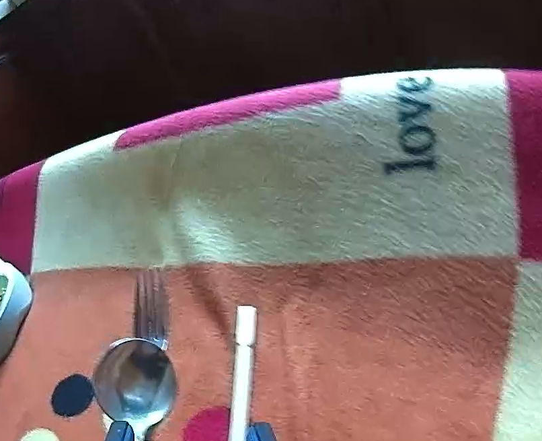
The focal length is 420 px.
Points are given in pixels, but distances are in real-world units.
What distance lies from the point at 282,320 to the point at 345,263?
40mm

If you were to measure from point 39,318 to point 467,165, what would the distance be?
11.52 inches

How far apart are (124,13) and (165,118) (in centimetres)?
81.2

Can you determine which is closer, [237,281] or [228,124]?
[237,281]

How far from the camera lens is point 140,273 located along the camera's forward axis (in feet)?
0.814

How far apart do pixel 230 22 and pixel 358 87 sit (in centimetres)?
77.3

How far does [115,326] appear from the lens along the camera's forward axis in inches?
9.05

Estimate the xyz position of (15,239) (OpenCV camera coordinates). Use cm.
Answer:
(-22.9, 0.7, 32.8)

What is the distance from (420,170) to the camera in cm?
18.5

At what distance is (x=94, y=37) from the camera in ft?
3.133

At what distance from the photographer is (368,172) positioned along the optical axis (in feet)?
0.646

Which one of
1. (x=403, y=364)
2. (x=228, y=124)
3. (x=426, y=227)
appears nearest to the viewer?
(x=403, y=364)

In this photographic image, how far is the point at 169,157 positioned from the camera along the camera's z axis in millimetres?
256

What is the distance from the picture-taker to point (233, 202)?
0.755ft

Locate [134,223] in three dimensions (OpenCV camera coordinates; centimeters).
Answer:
(-8.9, 0.0, 26.4)

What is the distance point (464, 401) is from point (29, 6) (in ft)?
3.986

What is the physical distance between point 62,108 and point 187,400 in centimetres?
111.5

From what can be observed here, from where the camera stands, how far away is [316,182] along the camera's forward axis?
209 mm

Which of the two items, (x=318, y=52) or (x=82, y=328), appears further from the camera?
(x=318, y=52)

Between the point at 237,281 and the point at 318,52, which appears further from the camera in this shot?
the point at 318,52

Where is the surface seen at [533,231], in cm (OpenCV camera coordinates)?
(11.5, -0.4, 15.6)

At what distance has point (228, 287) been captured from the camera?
210 mm

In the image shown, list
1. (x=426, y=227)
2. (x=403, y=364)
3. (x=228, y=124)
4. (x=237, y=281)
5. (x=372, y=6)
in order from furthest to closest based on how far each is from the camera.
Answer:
(x=372, y=6), (x=228, y=124), (x=237, y=281), (x=426, y=227), (x=403, y=364)
